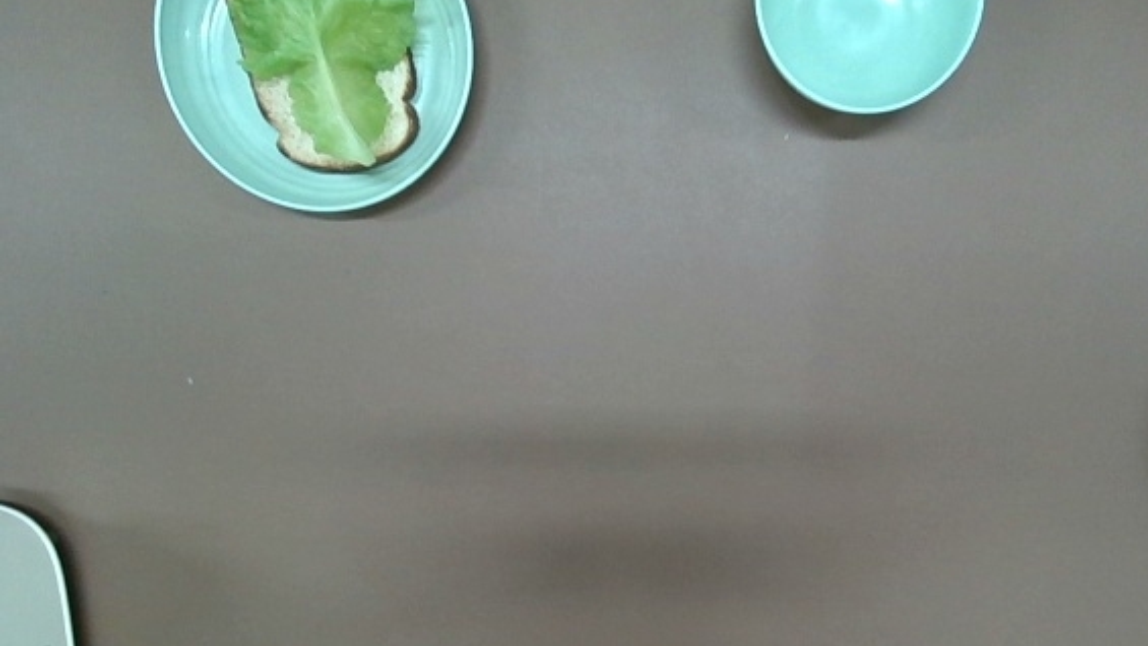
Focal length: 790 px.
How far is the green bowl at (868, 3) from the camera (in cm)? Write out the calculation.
Actual size ≈ 13.1 cm
Edge pixels: (756, 15), (980, 15)
Apparent size = 980 − 756 = 224 px
Distance from the camera = focal length × actual size ÷ apparent size = 790 × 13.1 ÷ 224 = 46.2 cm
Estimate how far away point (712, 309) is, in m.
0.54
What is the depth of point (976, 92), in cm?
51.4
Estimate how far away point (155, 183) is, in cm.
52.9
